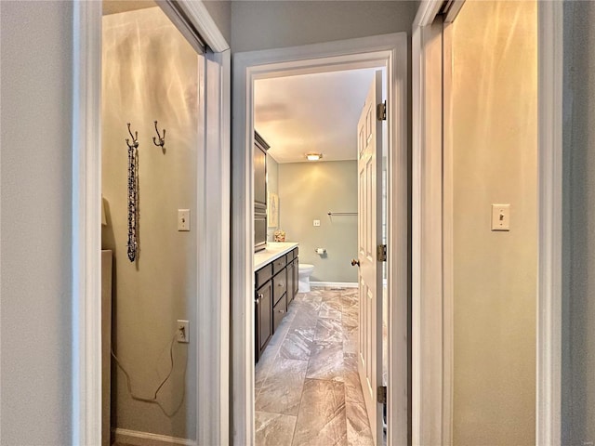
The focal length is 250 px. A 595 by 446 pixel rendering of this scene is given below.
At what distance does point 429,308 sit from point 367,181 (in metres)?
0.90

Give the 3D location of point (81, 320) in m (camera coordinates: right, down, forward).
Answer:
(-0.47, 0.21, 0.55)

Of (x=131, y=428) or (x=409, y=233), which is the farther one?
(x=131, y=428)

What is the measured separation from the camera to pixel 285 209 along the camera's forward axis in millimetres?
5320

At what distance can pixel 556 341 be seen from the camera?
43 centimetres

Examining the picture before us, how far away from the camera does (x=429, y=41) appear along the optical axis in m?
1.05

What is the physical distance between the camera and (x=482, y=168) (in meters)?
1.12

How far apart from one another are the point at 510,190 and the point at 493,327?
608 millimetres

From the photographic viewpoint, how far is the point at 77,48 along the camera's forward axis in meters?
0.55

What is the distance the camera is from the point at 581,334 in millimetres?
412

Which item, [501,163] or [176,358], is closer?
[501,163]

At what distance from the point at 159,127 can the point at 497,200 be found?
1722mm

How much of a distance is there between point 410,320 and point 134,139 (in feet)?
5.69

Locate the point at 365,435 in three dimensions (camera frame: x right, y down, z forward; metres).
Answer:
(0.41, 1.27, 1.52)

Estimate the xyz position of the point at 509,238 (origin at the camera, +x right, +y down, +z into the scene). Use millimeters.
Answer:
(923, 67, 1109)

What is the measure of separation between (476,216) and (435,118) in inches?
18.3

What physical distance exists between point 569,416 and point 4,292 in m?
0.98

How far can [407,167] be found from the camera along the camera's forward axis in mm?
1176

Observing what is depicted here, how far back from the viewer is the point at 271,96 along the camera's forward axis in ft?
8.13

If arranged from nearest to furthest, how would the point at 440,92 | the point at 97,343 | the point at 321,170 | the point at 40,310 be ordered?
the point at 40,310 → the point at 97,343 → the point at 440,92 → the point at 321,170

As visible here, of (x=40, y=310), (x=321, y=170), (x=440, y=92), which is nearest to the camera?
(x=40, y=310)

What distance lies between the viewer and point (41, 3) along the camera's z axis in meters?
0.50

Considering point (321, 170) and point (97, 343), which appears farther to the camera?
point (321, 170)
